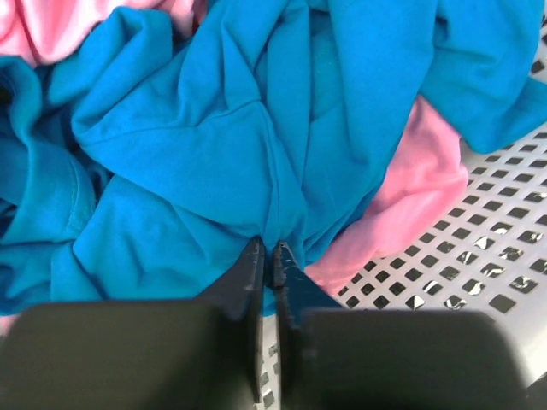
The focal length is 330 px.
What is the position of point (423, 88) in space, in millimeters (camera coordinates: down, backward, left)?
(-60, -166, -74)

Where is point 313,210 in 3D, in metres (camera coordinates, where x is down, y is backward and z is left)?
(0.001, -0.159, -0.018)

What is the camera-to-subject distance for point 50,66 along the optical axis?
0.461ft

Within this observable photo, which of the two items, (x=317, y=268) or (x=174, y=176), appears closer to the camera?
(x=174, y=176)

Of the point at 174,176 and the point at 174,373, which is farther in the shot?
the point at 174,176

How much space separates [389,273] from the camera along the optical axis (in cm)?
16.9

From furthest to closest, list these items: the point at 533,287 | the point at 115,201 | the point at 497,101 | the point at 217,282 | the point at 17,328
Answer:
the point at 497,101
the point at 115,201
the point at 533,287
the point at 217,282
the point at 17,328

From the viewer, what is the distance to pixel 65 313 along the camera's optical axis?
0.109 feet

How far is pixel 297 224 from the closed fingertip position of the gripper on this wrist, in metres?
0.017

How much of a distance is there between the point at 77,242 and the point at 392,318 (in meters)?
0.145

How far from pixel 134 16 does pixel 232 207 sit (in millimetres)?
88

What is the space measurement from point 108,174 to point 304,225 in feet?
0.297

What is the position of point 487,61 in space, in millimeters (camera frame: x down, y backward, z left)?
(-70, -157, -101)

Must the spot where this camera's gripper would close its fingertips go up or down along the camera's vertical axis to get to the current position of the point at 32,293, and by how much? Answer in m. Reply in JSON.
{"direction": "down", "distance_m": 0.019}

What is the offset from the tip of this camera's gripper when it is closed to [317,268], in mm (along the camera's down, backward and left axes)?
(13, -27, -24)

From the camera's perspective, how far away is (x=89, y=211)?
142 millimetres

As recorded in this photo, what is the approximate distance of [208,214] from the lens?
0.141 meters

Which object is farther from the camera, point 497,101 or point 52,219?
point 497,101

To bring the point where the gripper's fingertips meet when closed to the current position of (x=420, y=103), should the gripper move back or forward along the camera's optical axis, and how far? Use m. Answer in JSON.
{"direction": "forward", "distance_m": 0.022}

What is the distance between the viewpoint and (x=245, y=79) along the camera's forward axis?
0.153 meters

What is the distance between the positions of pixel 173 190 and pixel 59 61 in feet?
0.239

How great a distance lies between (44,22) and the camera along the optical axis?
4.98 inches

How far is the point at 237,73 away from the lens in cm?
15.3

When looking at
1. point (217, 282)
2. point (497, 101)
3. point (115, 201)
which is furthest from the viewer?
point (497, 101)

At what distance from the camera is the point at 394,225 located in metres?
0.172

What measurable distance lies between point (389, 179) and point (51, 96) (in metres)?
0.162
